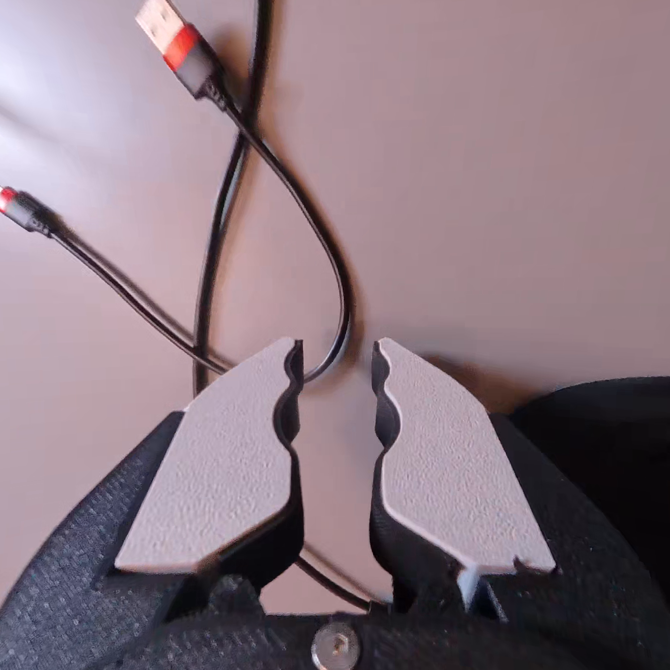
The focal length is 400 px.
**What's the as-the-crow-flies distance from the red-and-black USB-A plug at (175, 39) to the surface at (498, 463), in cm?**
Best guess: 15.6 cm.

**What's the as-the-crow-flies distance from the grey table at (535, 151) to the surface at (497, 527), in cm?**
Best guess: 11.9 cm.

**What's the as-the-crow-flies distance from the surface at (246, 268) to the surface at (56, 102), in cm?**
Best guess: 9.6 cm.

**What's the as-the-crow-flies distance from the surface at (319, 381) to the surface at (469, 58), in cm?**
Best guess: 11.8 cm.

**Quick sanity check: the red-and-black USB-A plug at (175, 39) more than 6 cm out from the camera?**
Yes.

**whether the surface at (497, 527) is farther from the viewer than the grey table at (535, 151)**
No.

